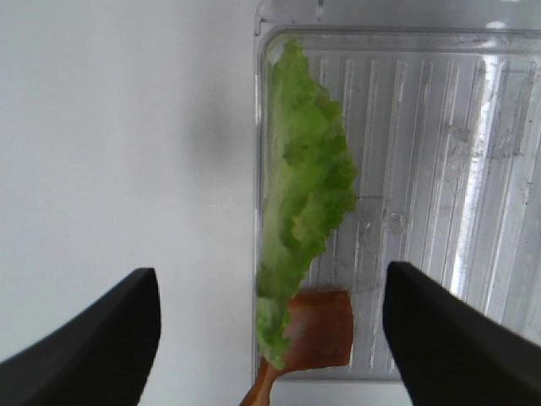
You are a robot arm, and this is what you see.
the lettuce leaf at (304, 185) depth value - 11.3 cm
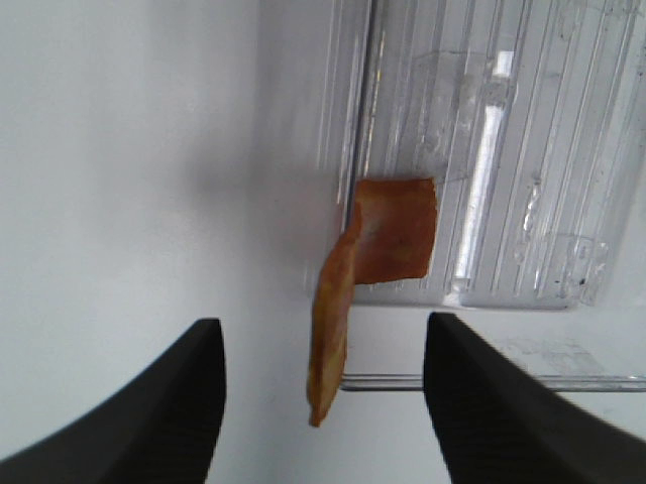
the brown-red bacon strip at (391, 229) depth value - 20.0 cm
